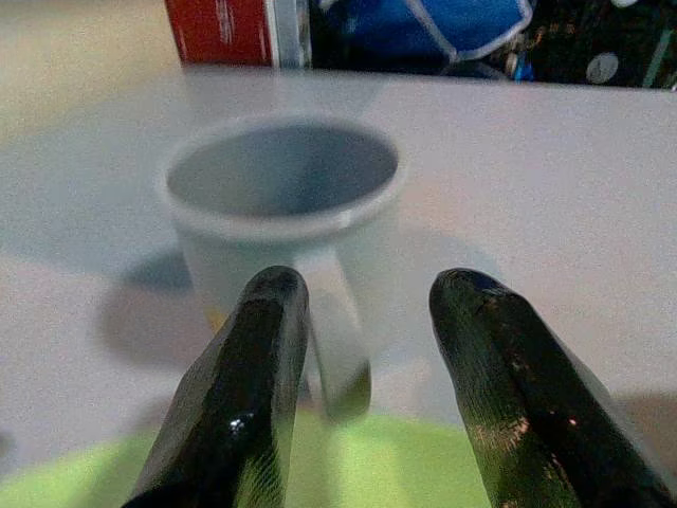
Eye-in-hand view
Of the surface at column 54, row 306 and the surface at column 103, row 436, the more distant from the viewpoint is the surface at column 54, row 306.
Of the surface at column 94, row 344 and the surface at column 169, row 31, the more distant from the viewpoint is the surface at column 169, row 31.
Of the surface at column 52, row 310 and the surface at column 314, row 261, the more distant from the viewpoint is the surface at column 52, row 310.
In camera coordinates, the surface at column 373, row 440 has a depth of 13.0 cm.
